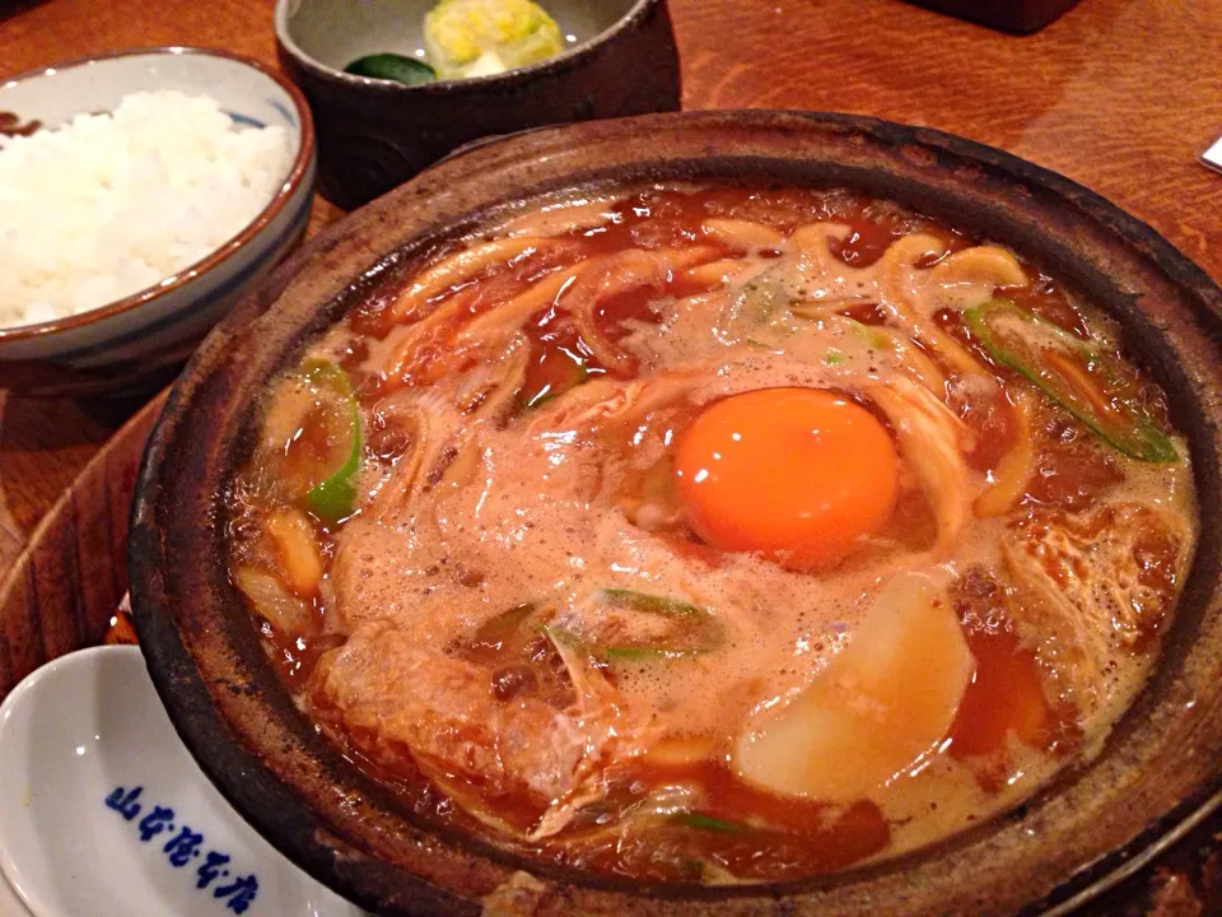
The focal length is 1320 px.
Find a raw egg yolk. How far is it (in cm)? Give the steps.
Location: (787, 475)
Opposite edges: (675, 468), (896, 483)
Size in the image = sqrt((896 - 675)^2 + (483 - 468)^2) = 222 px
True size: about 4.0 cm
Distance from the camera = focal length * true size / size in the image = 1320 * 4.0 / 222 = 23.8 cm
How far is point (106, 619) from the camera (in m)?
0.272
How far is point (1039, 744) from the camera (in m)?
0.197
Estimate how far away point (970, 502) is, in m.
0.226
